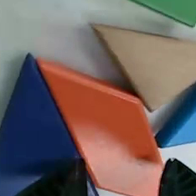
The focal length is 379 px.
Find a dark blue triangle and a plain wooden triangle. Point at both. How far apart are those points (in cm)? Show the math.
Dark blue triangle: pixel (32, 143), depth ≈ 12.2 cm
Plain wooden triangle: pixel (166, 63), depth ≈ 11.9 cm
Gap across the image ≈ 4.9 cm
Depth gap = 12.2 - 11.9 = 0.3 cm
Straight-line distance = sqrt(gap across the image^2 + depth gap^2) = sqrt(4.9^2 + 0.3^2) = 4.9 cm
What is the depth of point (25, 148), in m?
0.122
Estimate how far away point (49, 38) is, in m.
0.122
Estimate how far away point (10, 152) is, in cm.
12.2
